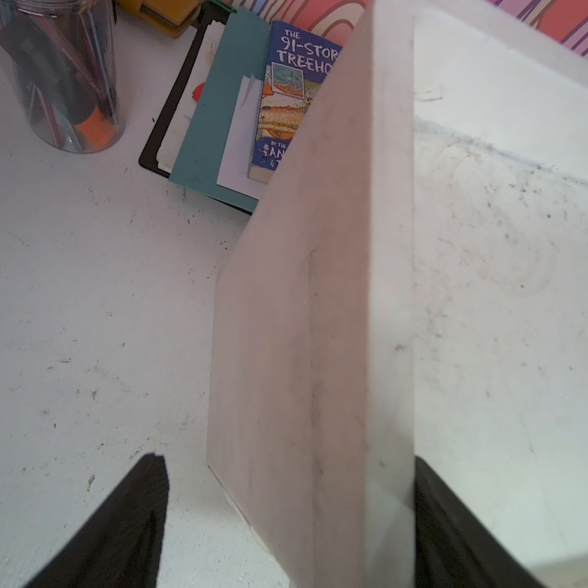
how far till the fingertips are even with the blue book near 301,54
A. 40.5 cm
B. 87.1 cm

A.

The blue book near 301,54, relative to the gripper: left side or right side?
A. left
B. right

B.

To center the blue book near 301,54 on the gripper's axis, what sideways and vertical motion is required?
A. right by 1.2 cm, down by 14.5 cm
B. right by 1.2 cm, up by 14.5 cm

B.

